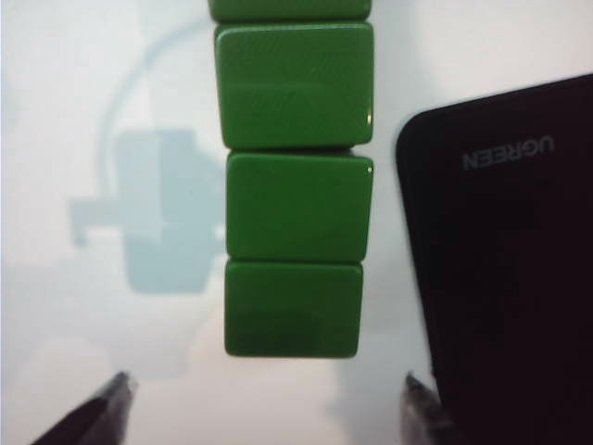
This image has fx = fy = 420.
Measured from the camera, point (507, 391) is 7 in away.
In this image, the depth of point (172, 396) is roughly 7 in.
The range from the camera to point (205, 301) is 7 in.
